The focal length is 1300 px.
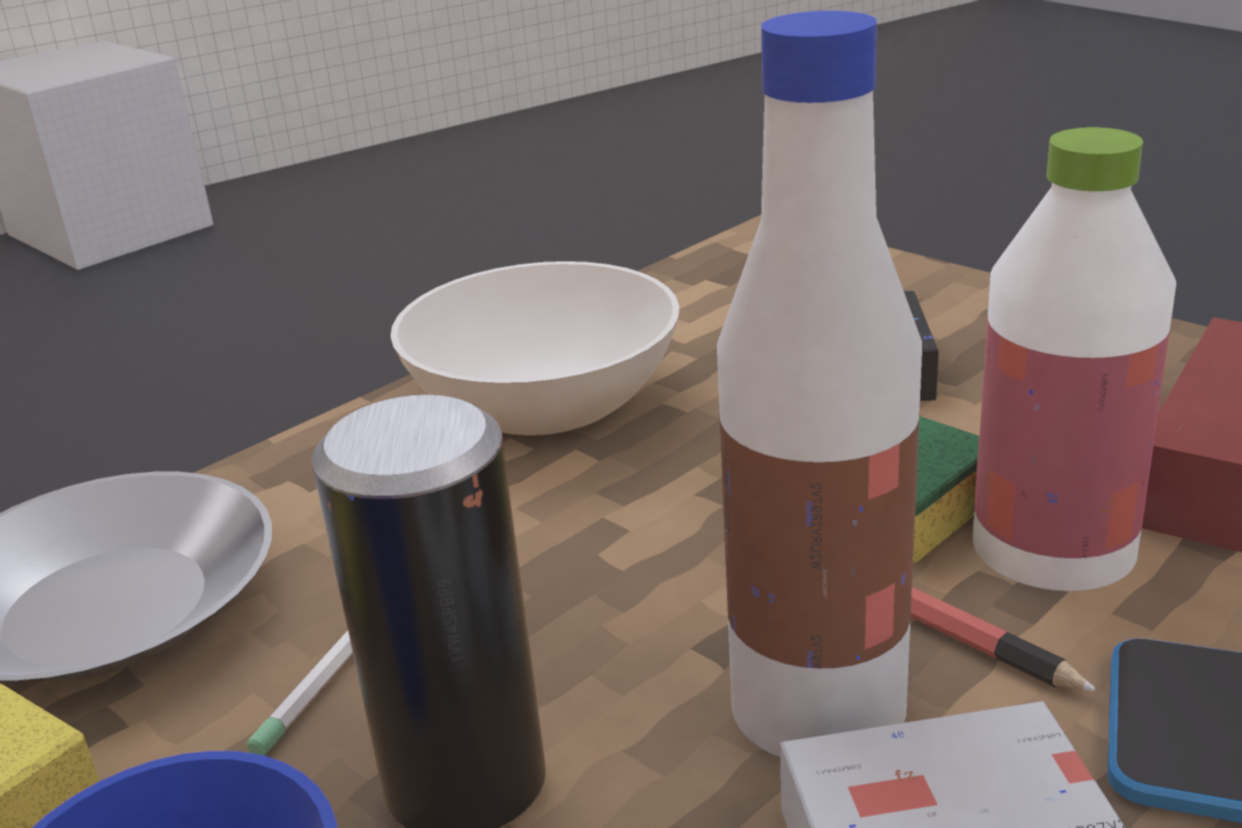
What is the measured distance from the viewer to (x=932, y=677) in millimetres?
459

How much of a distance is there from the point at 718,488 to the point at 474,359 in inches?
6.67

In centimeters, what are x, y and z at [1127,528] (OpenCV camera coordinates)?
(19.0, 4.3, 48.9)

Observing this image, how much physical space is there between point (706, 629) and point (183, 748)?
19.2 centimetres

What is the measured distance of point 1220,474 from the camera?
19.70 inches

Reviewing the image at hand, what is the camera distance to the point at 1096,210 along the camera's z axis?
0.442m

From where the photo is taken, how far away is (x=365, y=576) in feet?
1.175

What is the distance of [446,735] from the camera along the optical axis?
0.382 m

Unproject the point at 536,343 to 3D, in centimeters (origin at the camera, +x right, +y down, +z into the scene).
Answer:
(-4.5, -3.8, 69.5)

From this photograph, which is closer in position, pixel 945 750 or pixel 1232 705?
pixel 945 750

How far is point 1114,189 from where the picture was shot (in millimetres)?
437

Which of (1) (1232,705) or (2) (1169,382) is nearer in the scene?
(1) (1232,705)

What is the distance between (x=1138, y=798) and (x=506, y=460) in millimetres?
317

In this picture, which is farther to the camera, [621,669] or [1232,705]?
[621,669]

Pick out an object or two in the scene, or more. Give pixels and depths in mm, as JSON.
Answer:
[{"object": "bowl", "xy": [539, 341], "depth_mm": 696}, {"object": "can", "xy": [435, 609], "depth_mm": 360}]

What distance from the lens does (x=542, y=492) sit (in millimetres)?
586

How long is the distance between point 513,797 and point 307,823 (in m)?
0.091

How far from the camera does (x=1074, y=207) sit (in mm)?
444
